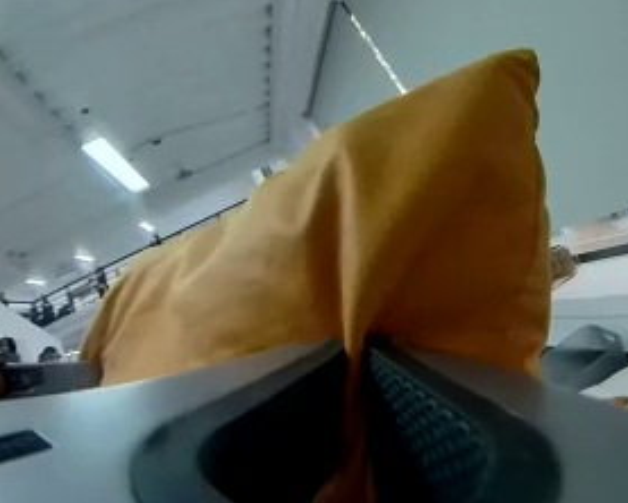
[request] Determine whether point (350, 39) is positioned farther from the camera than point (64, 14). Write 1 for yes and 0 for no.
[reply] 1
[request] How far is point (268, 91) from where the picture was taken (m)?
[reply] 3.43 m
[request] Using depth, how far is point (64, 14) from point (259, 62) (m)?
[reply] 1.75 m
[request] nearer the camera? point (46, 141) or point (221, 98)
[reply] point (46, 141)
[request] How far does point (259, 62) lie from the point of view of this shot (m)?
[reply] 2.88 m
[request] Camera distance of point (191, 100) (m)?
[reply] 2.97 m
